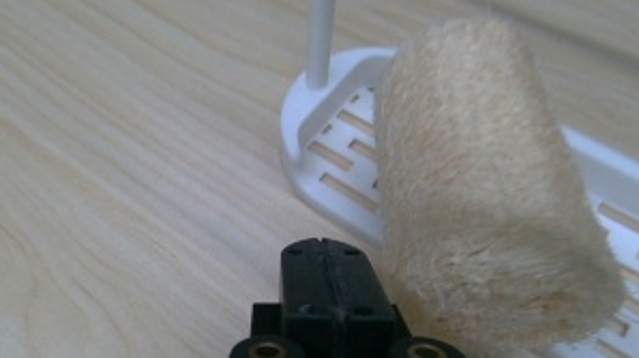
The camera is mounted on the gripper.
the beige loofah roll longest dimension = 9 cm
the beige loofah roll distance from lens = 10 cm
